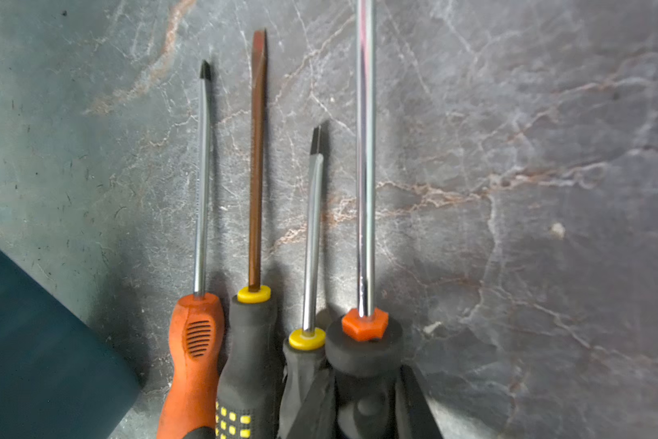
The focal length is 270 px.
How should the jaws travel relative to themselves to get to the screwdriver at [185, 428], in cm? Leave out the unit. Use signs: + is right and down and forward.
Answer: -8.3, +4.3, +1.3
